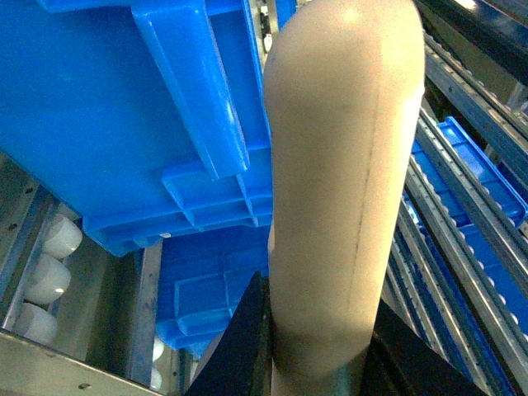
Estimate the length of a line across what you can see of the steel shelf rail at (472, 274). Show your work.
True size ≈ 5.2 cm
Edges: (457, 282), (482, 269)
Size in pixels = √((482 - 457)² + (282 - 269)²) = 28 px
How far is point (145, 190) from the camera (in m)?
0.230
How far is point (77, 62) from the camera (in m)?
0.150
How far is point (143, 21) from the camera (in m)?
0.123
